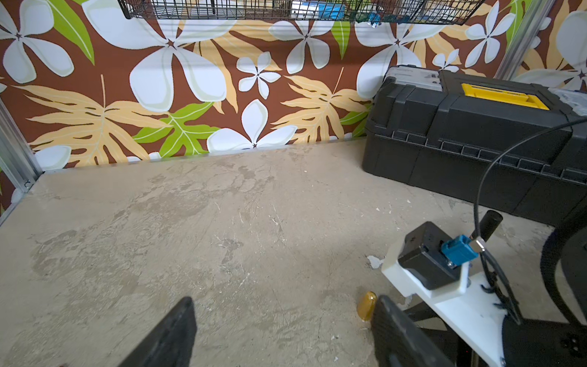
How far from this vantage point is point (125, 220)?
41.7 centimetres

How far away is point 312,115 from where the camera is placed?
0.641 m

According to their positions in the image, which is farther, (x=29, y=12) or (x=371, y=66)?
(x=371, y=66)

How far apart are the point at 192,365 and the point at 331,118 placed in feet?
1.829

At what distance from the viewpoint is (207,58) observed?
1.609 ft

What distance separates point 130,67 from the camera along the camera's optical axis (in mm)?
461

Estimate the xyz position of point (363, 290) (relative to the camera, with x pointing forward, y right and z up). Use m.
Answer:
(0.357, 0.097, -0.137)

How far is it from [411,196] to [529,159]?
18.6cm

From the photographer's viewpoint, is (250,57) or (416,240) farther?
(250,57)

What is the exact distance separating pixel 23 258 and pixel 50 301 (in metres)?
0.096

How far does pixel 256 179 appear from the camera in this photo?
20.39 inches

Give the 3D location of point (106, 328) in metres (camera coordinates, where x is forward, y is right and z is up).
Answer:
(0.298, -0.221, -0.159)

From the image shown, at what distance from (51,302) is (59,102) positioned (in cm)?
35.3

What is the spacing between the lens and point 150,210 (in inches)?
17.20

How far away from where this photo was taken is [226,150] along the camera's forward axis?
24.66 inches

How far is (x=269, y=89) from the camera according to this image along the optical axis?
1.859 feet

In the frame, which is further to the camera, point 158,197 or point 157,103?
point 157,103
